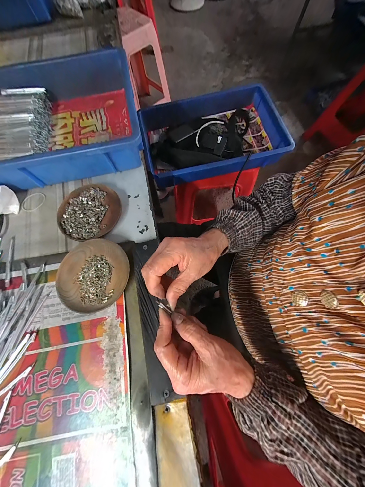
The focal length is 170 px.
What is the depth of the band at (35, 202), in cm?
33.8
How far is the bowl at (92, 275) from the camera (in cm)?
27.5
